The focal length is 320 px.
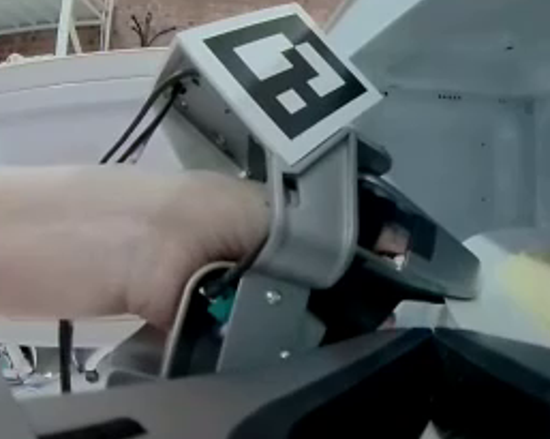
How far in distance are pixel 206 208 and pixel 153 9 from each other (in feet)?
8.513

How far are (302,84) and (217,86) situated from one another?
31mm

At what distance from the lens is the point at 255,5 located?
2.148 metres

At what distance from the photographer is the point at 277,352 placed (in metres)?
0.121

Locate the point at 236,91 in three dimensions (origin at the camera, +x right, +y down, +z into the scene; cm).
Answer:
(-1.4, -4.1, 10.8)

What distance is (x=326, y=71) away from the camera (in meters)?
0.123

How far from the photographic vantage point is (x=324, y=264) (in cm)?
11.4

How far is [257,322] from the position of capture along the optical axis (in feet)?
0.393

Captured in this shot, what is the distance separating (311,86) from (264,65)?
0.019 metres

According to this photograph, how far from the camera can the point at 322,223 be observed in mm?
111

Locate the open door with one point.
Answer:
[48, 129]

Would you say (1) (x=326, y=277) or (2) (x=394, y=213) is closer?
(1) (x=326, y=277)

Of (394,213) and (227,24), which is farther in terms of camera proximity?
(394,213)

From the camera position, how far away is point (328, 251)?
112mm

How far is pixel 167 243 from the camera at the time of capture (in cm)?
12.4

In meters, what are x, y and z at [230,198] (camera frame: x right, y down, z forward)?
(-0.016, -0.008, 0.126)
